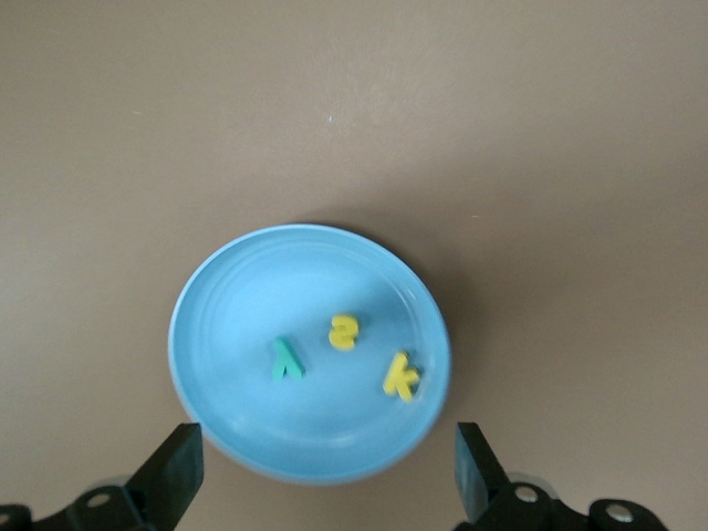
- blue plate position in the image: [221, 321]
